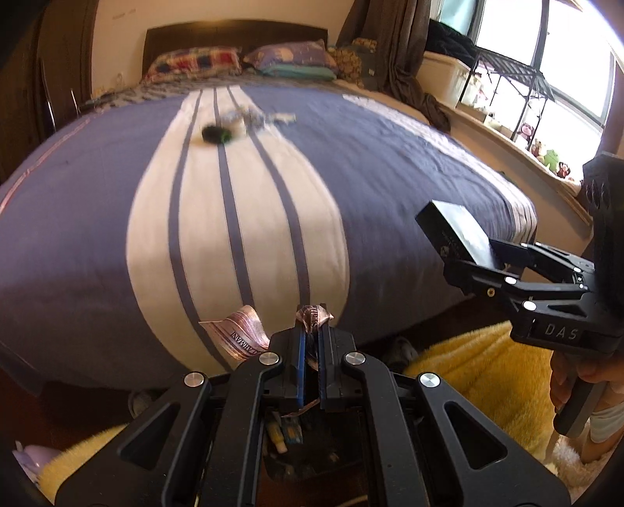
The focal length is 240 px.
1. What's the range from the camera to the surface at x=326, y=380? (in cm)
It's 7.0 centimeters away.
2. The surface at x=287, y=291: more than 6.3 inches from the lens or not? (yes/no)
yes
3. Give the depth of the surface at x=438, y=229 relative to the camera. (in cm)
It's 15.3 centimeters away.
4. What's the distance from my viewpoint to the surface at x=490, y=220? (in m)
0.344 meters from the camera.
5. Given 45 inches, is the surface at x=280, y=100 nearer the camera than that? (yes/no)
yes
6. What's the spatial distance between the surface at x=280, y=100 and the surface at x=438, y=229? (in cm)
It's about 62.0 centimeters.
